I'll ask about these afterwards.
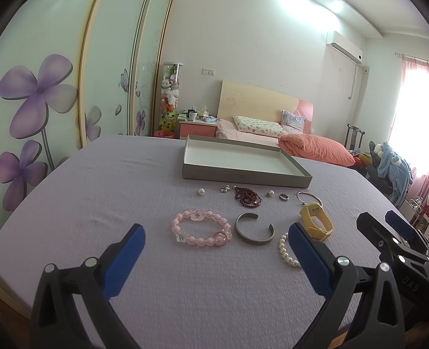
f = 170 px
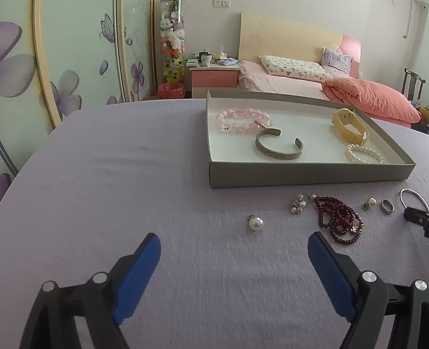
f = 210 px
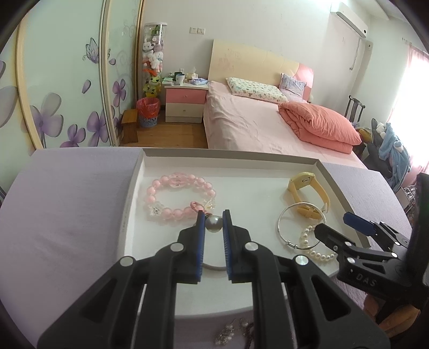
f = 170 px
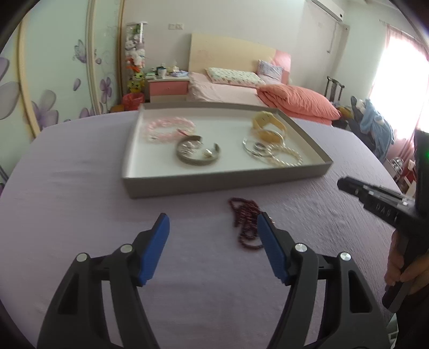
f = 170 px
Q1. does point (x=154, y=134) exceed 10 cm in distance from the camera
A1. Yes.

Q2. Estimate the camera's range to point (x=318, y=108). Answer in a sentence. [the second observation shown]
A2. Point (x=318, y=108) sits 36 cm from the camera.

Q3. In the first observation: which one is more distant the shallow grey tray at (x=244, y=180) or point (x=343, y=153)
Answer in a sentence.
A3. Of the shallow grey tray at (x=244, y=180) and point (x=343, y=153), the one farther from the camera is point (x=343, y=153).

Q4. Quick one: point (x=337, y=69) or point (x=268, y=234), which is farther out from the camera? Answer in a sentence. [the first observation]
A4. Given point (x=268, y=234) and point (x=337, y=69), the farther one from the lens is point (x=337, y=69).

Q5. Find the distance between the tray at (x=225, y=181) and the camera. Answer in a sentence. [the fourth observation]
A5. The tray at (x=225, y=181) sits 19 cm from the camera.

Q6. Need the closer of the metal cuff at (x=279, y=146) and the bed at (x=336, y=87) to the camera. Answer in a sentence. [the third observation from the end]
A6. Of the two, the metal cuff at (x=279, y=146) and the bed at (x=336, y=87), the one nearest the camera is the metal cuff.

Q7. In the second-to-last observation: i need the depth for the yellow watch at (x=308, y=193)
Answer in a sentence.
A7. The range from the camera to the yellow watch at (x=308, y=193) is 25 cm.

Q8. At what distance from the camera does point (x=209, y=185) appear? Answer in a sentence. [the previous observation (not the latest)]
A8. Relative to the camera, point (x=209, y=185) sits at a depth of 22 cm.

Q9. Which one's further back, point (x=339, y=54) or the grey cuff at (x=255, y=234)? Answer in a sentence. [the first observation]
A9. In terms of distance to the camera, between point (x=339, y=54) and the grey cuff at (x=255, y=234) the larger belongs to point (x=339, y=54).

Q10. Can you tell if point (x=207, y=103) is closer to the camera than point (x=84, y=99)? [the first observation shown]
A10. No.

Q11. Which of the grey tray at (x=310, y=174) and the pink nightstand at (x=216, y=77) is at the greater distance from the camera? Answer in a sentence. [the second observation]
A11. Measured from the camera, the farther of the grey tray at (x=310, y=174) and the pink nightstand at (x=216, y=77) is the pink nightstand.

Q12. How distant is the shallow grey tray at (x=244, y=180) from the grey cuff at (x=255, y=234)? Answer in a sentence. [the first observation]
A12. The grey cuff at (x=255, y=234) and the shallow grey tray at (x=244, y=180) are 15 cm apart.

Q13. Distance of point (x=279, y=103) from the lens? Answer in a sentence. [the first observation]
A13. The range from the camera to point (x=279, y=103) is 224 cm.

